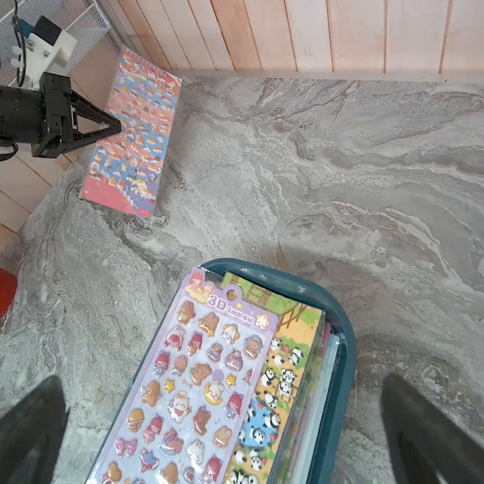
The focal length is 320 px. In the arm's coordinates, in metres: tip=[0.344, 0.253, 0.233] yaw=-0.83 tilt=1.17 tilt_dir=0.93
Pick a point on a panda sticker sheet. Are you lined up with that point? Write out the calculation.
Panda sticker sheet: at (301, 320)
Where the gripper would land if lowered straight down: (325, 446)
Gap right in the image ~ -0.004 m
Gap up in the image ~ 0.081 m
Image right, in the arm's axes = (cos(yaw), sin(yaw)) = (cos(-0.83), sin(-0.83)) = (0.675, -0.738)
Image up, in the arm's axes = (-sin(yaw), cos(yaw)) = (0.738, 0.675)
Move = gap right * image right + gap up * image up = -0.004 * (0.675, -0.738) + 0.081 * (0.738, 0.675) = (0.057, 0.058) m
New position = tip + move = (0.344, 0.253) + (0.057, 0.058) = (0.401, 0.311) m
Length of the move = sqrt(0.057**2 + 0.058**2) = 0.081 m
Lined up (within 0.02 m)? 0.081 >= 0.02, so no
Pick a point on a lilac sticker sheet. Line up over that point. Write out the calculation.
Lilac sticker sheet: at (165, 452)
Where the gripper would land if lowered straight down: (325, 446)
Gap right in the image ~ -0.118 m
Gap up in the image ~ -0.003 m
Image right, in the arm's axes = (cos(yaw), sin(yaw)) = (cos(-0.83), sin(-0.83)) = (0.675, -0.738)
Image up, in the arm's axes = (-sin(yaw), cos(yaw)) = (0.738, 0.675)
Move = gap right * image right + gap up * image up = -0.118 * (0.675, -0.738) + (-0.003) * (0.738, 0.675) = (-0.082, 0.085) m
New position = tip + move = (0.344, 0.253) + (-0.082, 0.085) = (0.262, 0.338) m
Length of the move = sqrt((-0.082)**2 + 0.085**2) = 0.118 m
Lined up before moving (within 0.02 m)? 0.118 >= 0.02, so no
